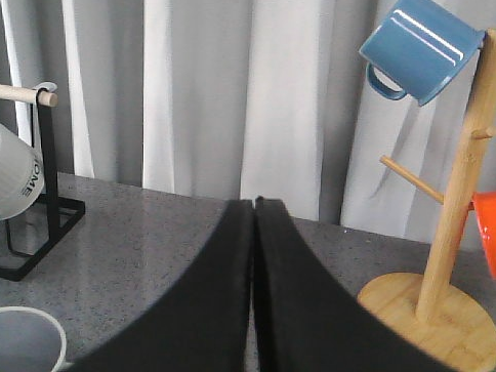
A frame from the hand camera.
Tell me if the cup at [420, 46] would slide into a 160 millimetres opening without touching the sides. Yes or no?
yes

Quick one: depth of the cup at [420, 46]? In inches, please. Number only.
14.7

